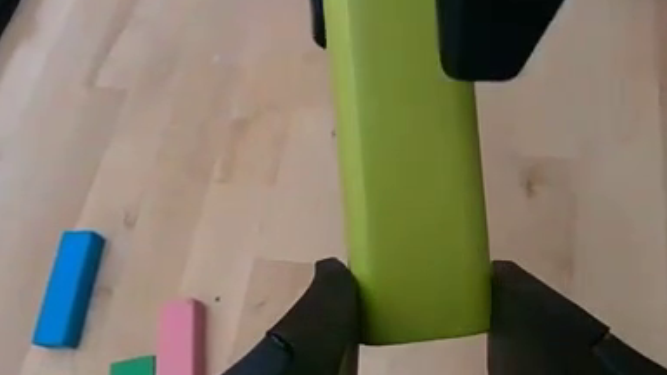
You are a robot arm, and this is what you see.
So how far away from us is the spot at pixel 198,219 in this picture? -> about 379 millimeters
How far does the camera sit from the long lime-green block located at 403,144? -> about 96 millimeters
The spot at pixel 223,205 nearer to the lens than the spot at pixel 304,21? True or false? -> true
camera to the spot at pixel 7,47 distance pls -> about 510 millimeters
